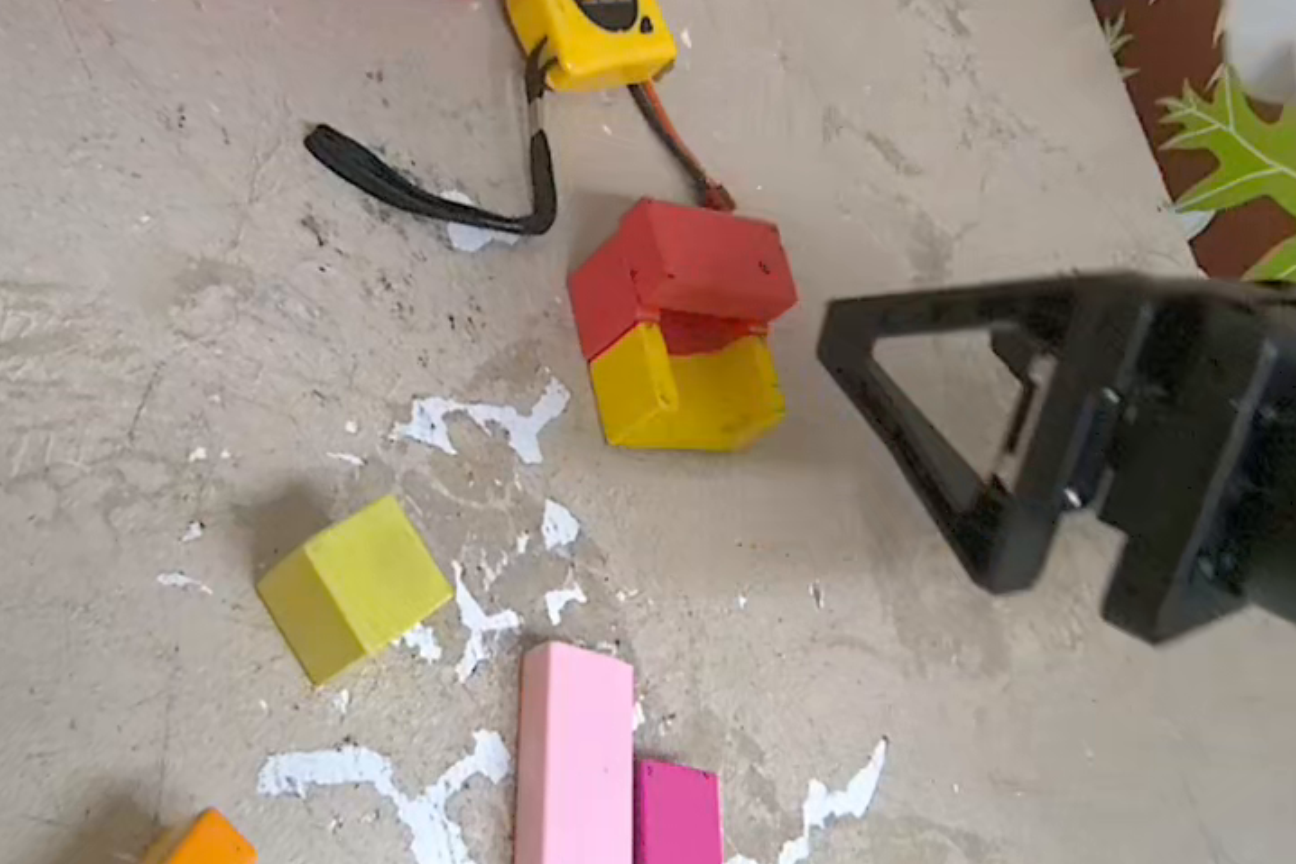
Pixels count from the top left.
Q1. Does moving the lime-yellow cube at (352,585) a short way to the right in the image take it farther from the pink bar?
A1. No

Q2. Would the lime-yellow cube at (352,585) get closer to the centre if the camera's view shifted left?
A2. Yes

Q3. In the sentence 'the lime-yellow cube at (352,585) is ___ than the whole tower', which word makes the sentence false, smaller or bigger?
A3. Bigger

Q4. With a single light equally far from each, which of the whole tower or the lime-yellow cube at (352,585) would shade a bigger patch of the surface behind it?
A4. The whole tower

